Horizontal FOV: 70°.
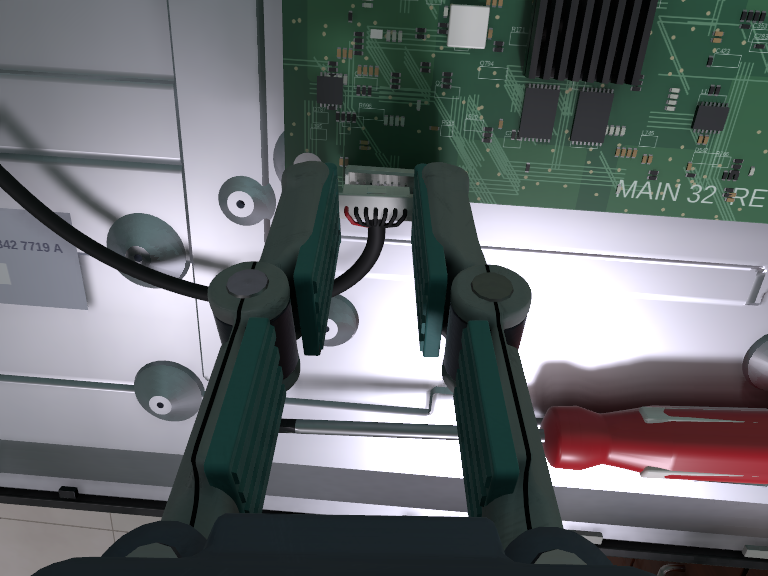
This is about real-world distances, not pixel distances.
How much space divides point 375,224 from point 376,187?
10mm

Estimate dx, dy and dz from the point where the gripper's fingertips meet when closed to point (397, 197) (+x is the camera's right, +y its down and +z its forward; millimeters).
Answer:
(6, -11, 8)

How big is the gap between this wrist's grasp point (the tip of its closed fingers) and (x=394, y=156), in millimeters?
36

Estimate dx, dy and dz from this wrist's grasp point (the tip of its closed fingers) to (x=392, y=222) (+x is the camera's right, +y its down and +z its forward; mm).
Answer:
(5, -5, 10)

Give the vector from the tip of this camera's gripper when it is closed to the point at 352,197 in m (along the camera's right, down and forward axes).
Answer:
(-0.006, -0.011, 0.008)

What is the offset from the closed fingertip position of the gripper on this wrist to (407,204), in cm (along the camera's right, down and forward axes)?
(0.8, -0.9, 0.9)

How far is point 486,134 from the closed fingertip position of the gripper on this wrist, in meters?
0.048

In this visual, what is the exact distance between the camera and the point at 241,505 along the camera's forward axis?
0.275 ft

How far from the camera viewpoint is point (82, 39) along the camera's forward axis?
6.35 inches

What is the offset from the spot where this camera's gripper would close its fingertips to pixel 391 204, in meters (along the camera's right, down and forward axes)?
(0.004, -0.009, 0.009)

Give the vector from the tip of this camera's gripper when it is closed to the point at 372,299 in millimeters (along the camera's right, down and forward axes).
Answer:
(-2, 17, 56)

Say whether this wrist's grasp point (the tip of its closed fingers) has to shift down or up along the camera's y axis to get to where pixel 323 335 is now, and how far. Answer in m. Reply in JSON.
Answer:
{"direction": "down", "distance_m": 0.023}

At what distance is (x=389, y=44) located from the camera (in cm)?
14.8

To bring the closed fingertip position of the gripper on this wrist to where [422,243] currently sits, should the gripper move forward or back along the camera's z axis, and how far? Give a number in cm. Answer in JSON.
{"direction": "back", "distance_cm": 1.8}

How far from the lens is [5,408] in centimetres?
21.9

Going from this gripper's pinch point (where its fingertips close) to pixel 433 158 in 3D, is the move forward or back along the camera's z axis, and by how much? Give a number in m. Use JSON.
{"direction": "forward", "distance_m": 0.024}

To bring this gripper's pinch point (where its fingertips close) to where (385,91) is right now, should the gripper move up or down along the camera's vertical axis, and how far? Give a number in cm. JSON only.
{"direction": "up", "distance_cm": 4.2}

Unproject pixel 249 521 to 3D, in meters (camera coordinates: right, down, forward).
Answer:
(-0.015, 0.026, 0.062)

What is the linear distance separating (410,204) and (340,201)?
0.018 meters
